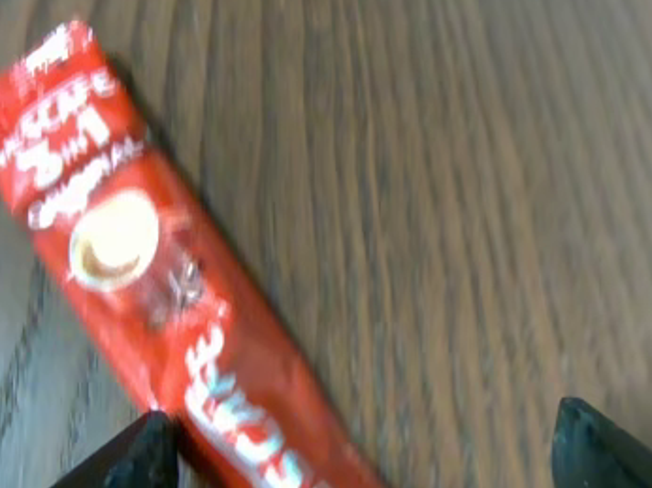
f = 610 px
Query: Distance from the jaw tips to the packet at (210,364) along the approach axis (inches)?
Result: 0.5 inches.
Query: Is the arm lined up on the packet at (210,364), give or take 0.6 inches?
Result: Nope.
